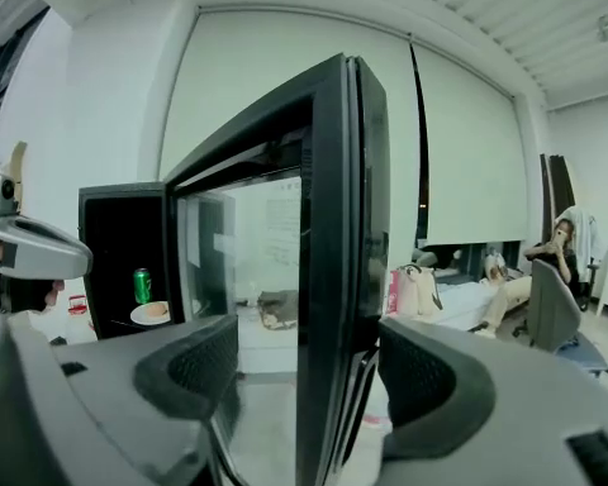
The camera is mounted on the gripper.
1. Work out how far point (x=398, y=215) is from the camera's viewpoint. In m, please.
1.276 m.
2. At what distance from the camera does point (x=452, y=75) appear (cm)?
115.0 cm.
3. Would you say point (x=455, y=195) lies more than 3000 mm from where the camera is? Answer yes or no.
No.
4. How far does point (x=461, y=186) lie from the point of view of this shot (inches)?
52.0 in.
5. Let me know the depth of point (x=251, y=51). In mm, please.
893 mm.
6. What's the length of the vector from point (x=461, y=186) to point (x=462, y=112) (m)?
0.745 m.
